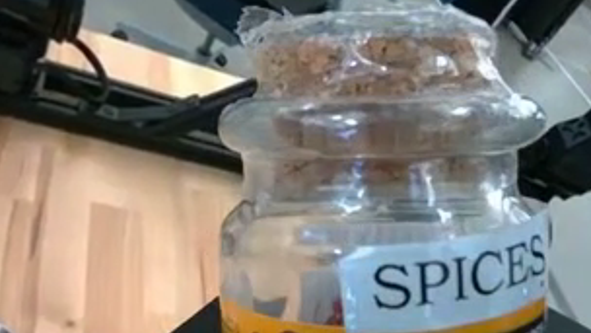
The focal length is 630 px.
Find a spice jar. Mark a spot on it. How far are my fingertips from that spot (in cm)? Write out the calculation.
Where the fingertips would meet: at (363, 317), depth: about 11.0 cm
Spice jar: at (387, 242), depth: about 6.2 cm
Ahead = object depth - fingertip depth = 6.2 - 11.0 = -4.8 cm
Right of the fingertips: about -0.2 cm
Down from the fingertips: about -1.6 cm
Distance = sqrt(ahead^2 + right^2 + down^2) = sqrt((-4.8)^2 + (-0.2)^2 + (-1.6)^2) = 5.1 cm
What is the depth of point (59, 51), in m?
0.632
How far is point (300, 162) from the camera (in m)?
0.068
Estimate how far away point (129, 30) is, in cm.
217.6
